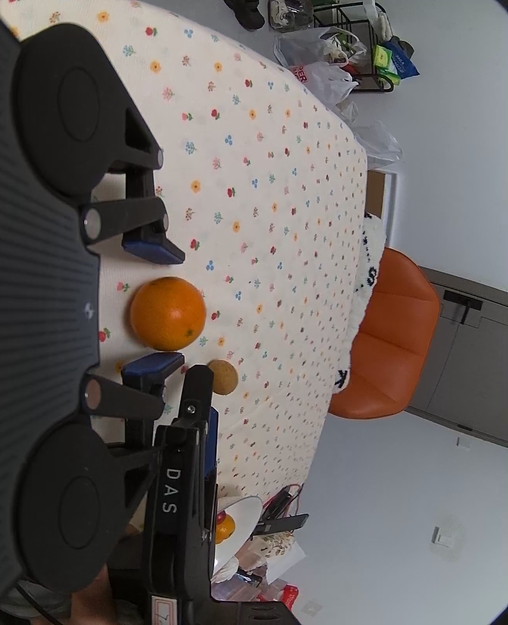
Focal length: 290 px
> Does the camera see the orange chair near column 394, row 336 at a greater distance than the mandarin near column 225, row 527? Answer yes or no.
Yes.
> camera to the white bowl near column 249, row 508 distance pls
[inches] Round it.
Approximately 12 inches.
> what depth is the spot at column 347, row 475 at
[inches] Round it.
Approximately 46 inches.
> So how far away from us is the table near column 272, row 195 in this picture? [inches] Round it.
Approximately 9 inches.
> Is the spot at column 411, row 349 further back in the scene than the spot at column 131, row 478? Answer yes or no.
Yes.
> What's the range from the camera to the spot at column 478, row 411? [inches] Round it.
Approximately 50 inches.
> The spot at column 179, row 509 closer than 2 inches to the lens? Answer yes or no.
No.
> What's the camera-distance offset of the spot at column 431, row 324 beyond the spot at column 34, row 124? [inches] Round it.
Approximately 28 inches.
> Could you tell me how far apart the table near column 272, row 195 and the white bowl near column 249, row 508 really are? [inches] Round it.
Approximately 14 inches.
